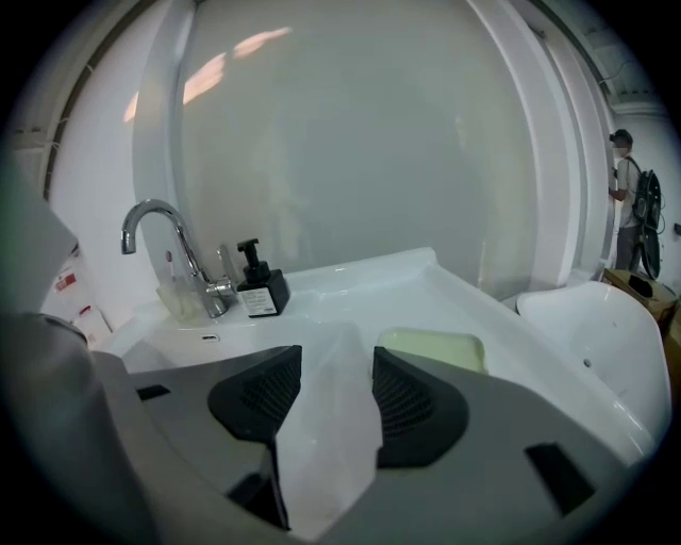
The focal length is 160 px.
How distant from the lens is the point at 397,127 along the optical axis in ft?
1.182

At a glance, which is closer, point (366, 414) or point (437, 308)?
point (366, 414)

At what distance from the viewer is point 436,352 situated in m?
0.156

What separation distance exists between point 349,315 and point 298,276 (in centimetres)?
15.2

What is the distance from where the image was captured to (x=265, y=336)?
0.862 feet

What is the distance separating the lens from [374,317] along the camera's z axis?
0.809 feet

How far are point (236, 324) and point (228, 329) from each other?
23mm

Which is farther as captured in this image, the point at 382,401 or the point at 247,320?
the point at 247,320

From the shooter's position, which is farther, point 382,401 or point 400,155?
point 400,155

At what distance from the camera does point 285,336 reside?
0.258 m

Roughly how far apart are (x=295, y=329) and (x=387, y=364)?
0.710 ft

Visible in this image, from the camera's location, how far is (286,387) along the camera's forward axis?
2.94 inches

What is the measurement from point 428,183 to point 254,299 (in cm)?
54.2

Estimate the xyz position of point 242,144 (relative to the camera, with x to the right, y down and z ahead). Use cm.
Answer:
(-29.2, -37.0, 35.5)

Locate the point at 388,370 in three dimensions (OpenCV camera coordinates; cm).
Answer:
(2.5, 5.4, 7.5)

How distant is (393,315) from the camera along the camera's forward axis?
241 millimetres

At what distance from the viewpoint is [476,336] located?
153mm

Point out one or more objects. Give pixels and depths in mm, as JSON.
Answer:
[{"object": "soap bar", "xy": [432, 348], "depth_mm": 162}]
